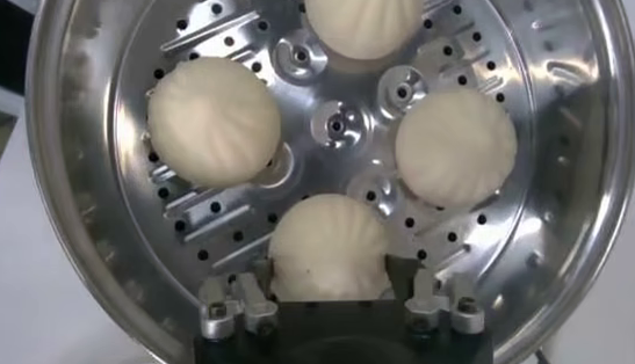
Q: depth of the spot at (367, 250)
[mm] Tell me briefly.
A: 232 mm.
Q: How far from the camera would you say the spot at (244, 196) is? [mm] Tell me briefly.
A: Estimated at 242 mm.
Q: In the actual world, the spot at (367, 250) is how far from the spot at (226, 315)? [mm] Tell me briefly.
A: Roughly 109 mm in a straight line.
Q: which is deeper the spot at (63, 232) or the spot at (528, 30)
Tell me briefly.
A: The spot at (528, 30) is deeper.
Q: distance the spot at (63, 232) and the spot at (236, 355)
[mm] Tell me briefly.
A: Somewhere around 96 mm.
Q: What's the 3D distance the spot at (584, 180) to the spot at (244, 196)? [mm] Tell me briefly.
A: Around 197 mm.
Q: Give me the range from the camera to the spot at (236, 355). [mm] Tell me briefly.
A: 134 mm from the camera.
